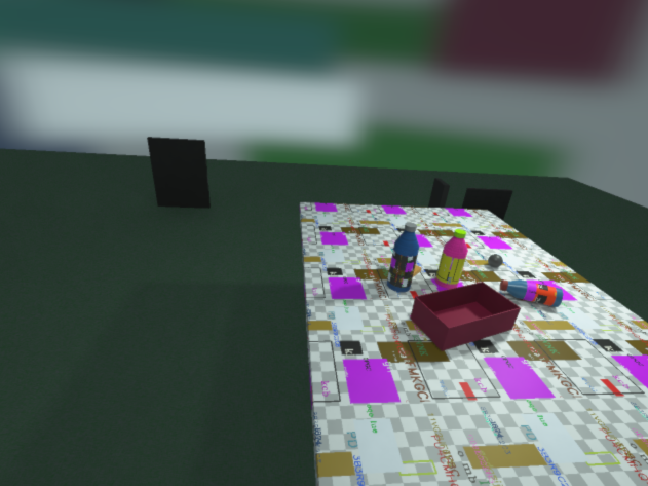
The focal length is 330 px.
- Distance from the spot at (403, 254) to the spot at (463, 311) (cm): 20.5
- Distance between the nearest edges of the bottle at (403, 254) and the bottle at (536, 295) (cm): 24.2
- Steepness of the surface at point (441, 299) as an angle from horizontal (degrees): 90
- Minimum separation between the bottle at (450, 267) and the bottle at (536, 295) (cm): 10.7
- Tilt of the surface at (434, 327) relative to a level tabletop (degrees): 90
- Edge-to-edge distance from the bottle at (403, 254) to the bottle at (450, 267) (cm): 8.4
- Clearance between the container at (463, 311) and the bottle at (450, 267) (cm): 6.6
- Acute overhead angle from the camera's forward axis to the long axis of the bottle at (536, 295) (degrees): 72
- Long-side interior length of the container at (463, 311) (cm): 20.7
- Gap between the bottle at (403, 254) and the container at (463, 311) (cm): 9.3
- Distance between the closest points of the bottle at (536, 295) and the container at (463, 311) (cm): 8.7
